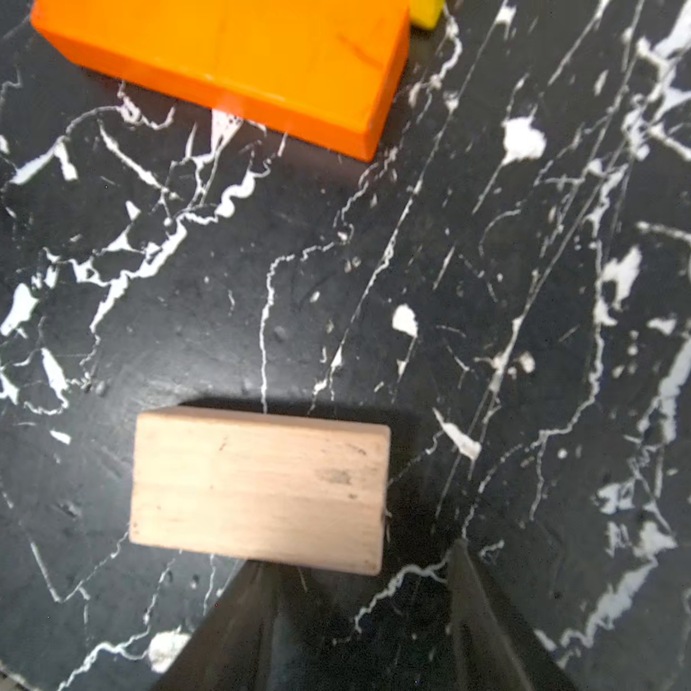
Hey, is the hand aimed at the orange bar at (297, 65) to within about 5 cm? Nope
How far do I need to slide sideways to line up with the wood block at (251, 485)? The left/right gap between the gripper fingers and the wood block at (251, 485) measures 2.4 cm left.
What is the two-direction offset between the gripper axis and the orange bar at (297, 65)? The sideways and vertical offset from the gripper's axis to the orange bar at (297, 65) is 1.6 cm left and 10.2 cm up.
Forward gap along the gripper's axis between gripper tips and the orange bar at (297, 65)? The forward offset of the orange bar at (297, 65) from the gripper's fingertips along the tool axis is 4.3 cm.
